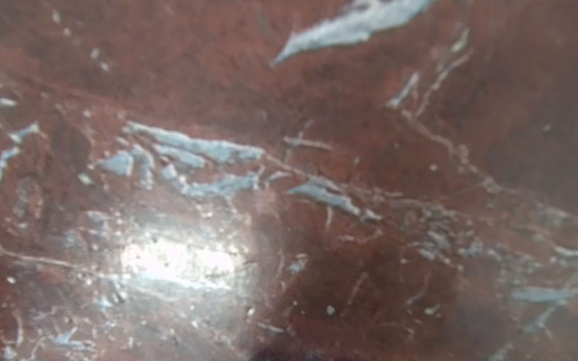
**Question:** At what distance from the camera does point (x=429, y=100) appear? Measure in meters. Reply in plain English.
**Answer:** Close to 0.072 m.

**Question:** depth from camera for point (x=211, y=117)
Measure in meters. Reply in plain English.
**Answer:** 0.078 m.

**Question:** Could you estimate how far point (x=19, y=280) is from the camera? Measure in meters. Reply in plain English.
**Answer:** Roughly 0.097 m from the viewpoint.

